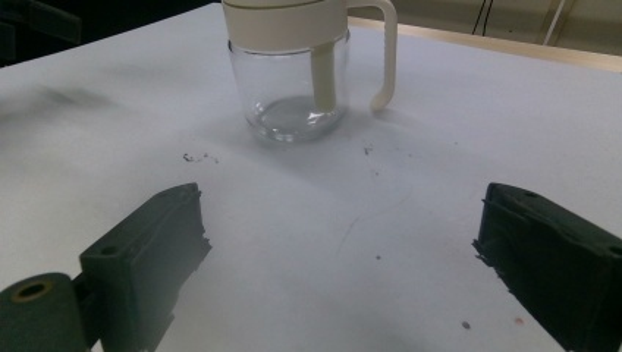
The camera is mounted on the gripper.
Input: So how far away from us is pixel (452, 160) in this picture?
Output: It's 0.206 m away.
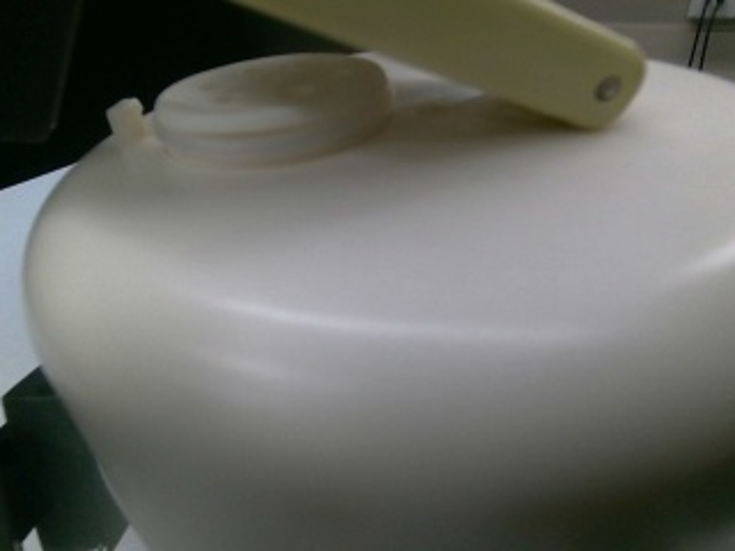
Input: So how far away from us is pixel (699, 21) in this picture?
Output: It's 1.021 m away.
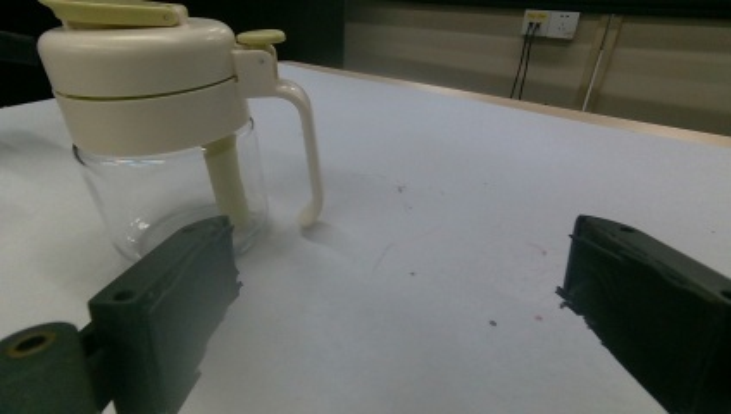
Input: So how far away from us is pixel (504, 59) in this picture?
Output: It's 1.355 m away.
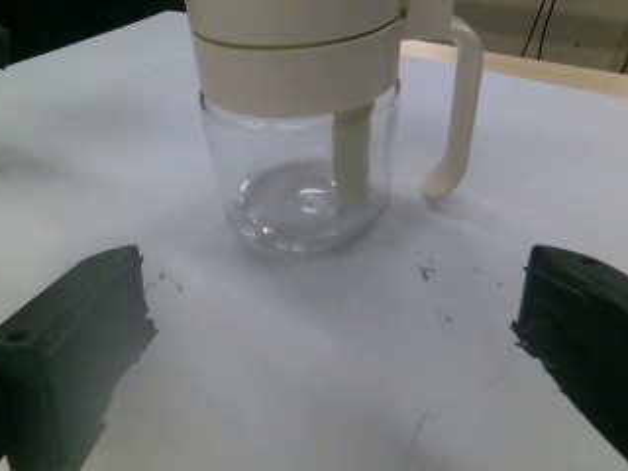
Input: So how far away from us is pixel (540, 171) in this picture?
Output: It's 0.235 m away.
